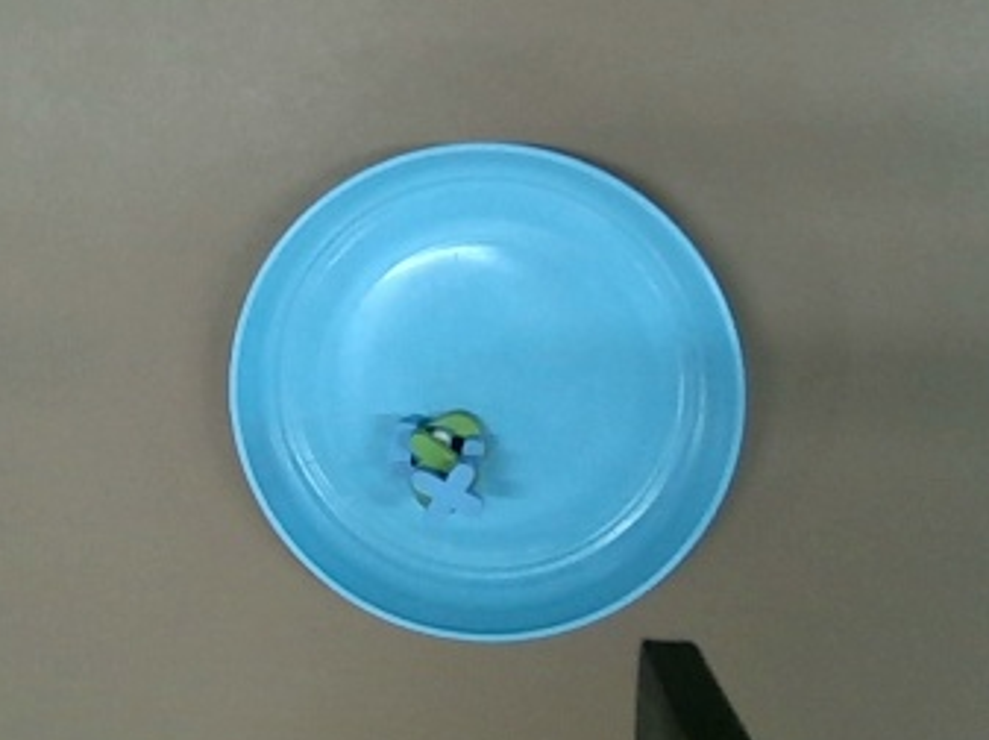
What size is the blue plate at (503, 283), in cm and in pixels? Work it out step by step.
Physical size ~ 20.0 cm
Edges: (233, 392), (743, 392)
Size in pixels = 743 - 233 = 510 px
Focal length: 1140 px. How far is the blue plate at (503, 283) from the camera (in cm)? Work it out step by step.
Distance = focal length * physical size / size in pixels = 1140 * 20.0 / 510 = 44.7 cm
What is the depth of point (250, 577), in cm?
49.7
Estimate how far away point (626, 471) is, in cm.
46.2
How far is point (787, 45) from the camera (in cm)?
43.9
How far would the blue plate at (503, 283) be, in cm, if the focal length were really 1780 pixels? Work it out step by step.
Distance = focal length * physical size / size in pixels = 1780 * 20.0 / 510 = 69.8 cm
